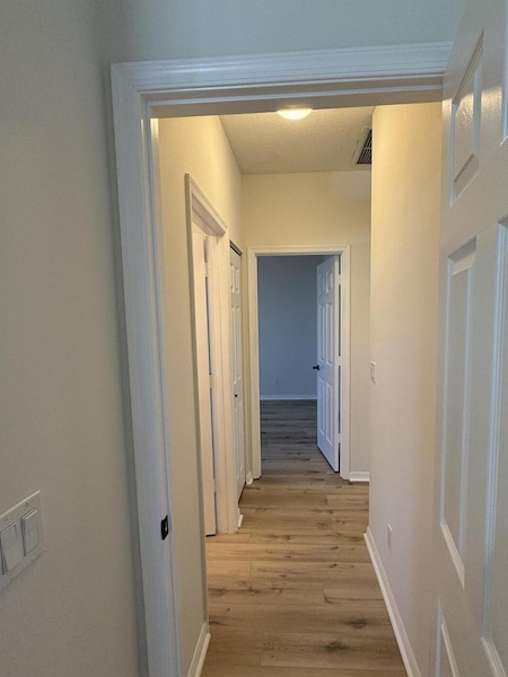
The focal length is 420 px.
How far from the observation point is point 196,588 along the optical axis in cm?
187

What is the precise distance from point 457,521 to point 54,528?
0.78m

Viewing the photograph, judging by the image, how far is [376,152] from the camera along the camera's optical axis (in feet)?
8.14

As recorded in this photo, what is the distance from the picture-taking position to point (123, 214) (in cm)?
112

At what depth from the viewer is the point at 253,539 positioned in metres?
2.83

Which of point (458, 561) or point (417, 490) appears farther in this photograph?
point (417, 490)

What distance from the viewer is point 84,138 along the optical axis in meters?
1.00

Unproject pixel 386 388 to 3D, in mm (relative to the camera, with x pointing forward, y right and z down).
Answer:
(2207, 709, 273)

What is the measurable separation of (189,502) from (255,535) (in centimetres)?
129

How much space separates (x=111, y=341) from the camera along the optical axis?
109 centimetres

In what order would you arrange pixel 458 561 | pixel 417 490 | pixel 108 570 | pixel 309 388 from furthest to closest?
pixel 309 388 → pixel 417 490 → pixel 108 570 → pixel 458 561

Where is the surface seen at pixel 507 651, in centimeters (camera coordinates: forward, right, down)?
(51, 33, 41)

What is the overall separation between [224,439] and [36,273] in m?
2.32

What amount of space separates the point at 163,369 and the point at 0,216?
0.56m

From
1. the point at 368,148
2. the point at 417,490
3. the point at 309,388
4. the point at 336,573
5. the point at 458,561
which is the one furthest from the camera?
the point at 309,388

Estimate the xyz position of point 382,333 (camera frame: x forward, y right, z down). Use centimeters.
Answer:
(235, 72, -2)

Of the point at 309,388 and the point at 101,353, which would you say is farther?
the point at 309,388

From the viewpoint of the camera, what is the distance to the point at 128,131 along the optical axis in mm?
1098

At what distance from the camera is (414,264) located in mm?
1703

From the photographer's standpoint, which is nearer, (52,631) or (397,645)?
(52,631)

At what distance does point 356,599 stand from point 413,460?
1.03 meters

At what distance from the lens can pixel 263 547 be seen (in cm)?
273

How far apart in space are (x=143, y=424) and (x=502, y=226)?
93cm
